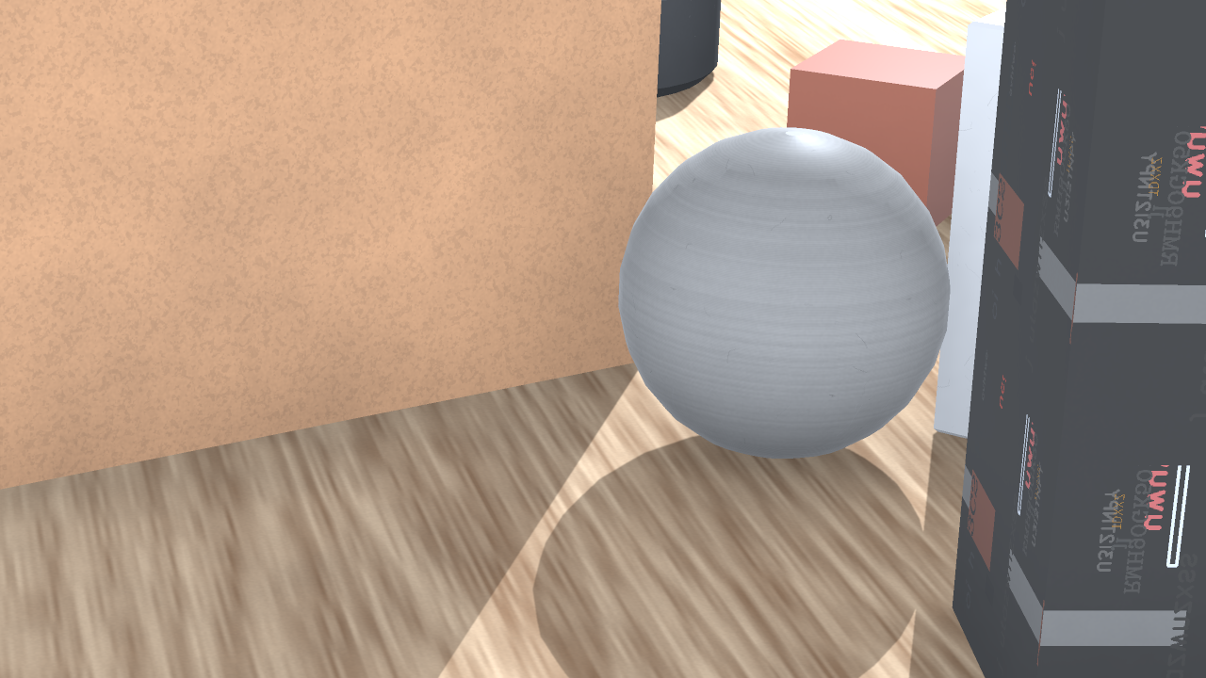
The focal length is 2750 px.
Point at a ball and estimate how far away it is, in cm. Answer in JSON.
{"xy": [784, 293], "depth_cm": 52.1}
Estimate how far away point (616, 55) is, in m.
0.583
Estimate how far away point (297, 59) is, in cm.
53.9
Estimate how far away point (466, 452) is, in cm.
55.7
